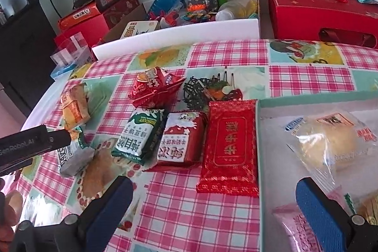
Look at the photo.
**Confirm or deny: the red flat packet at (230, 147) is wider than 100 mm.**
No

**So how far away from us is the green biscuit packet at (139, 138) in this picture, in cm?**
21.1 cm

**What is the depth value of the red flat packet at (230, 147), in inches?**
7.8 in

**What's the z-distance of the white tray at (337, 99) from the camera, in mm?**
194 mm

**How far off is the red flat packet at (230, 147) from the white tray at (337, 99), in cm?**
13.7 cm

